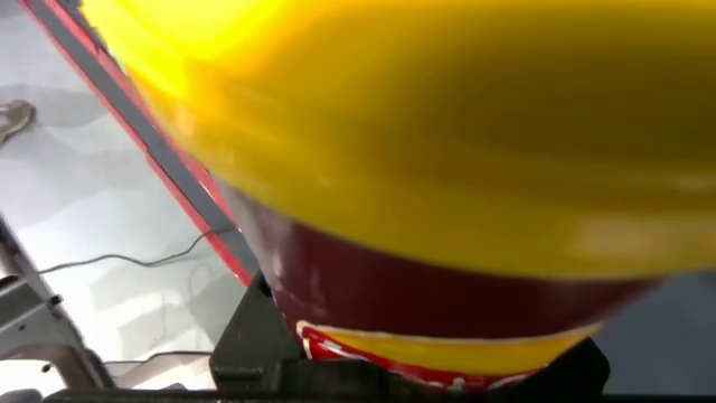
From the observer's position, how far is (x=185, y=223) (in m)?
1.237

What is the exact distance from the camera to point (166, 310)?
1.119 m

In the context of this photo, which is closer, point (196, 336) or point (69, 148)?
point (196, 336)

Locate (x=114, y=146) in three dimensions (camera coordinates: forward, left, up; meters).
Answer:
(1.374, 0.912, 0.218)

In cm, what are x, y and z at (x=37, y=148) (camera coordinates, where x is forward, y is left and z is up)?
(136.2, 119.1, 20.8)

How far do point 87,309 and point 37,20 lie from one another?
1.392m

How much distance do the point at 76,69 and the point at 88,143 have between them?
14.93 inches

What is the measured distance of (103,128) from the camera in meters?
1.410

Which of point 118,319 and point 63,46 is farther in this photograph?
point 63,46

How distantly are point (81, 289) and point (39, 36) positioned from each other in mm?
1229

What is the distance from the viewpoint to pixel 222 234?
1.129 metres

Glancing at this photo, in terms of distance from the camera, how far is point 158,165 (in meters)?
1.267

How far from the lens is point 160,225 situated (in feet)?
4.059

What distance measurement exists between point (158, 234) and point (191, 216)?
155 mm

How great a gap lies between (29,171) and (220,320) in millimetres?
924

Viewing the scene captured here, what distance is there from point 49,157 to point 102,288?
0.584 meters

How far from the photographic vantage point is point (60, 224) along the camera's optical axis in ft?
4.057

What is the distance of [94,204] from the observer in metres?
1.271

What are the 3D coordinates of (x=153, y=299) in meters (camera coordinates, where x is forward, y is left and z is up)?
(1.135, 0.630, -0.295)

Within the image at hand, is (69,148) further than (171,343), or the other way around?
(69,148)

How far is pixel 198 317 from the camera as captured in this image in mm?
1110
